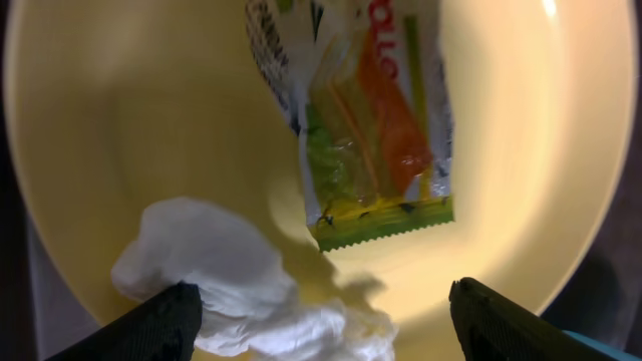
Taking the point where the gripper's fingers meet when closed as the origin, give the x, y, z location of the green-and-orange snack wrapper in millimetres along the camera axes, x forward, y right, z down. (-10, 7, -68)
